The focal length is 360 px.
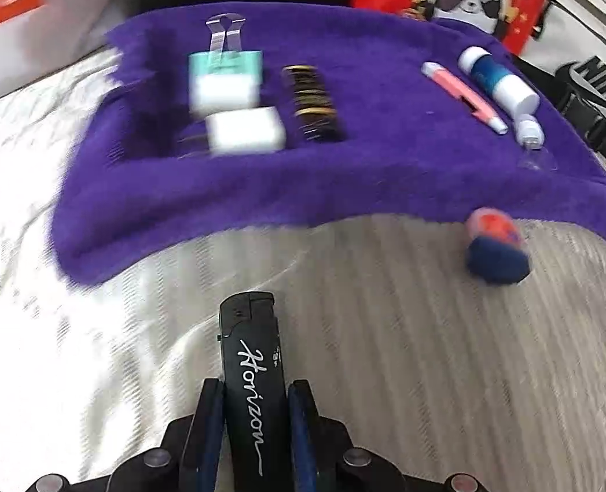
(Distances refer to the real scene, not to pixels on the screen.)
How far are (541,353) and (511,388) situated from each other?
3.1 centimetres

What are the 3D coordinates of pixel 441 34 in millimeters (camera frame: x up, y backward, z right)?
(207, -282, 139)

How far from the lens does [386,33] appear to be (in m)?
0.28

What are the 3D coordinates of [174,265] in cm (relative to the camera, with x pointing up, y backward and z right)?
(-0.7, -14.4, -5.4)

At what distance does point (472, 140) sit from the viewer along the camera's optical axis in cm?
22.6

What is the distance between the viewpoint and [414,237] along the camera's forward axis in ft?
0.56

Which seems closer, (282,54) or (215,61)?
(215,61)

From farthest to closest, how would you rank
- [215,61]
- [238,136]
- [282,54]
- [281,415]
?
[282,54], [215,61], [238,136], [281,415]

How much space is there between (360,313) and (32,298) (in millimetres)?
146

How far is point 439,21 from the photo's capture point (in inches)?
11.52

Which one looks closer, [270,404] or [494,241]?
[270,404]

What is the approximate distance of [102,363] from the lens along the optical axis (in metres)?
0.12

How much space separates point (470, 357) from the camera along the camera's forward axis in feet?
0.46

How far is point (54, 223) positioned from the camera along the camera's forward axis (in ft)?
0.40

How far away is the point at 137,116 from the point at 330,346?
135mm

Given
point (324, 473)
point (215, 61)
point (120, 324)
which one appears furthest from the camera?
point (215, 61)

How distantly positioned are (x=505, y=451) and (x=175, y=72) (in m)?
0.29

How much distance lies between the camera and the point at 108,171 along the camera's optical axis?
0.12m

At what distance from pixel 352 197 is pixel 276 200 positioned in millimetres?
33

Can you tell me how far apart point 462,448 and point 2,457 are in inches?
7.45

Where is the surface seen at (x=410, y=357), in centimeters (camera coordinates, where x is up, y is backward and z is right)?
(-4.4, -13.6, 4.5)

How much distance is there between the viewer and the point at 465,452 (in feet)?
0.38

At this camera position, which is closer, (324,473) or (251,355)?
(324,473)
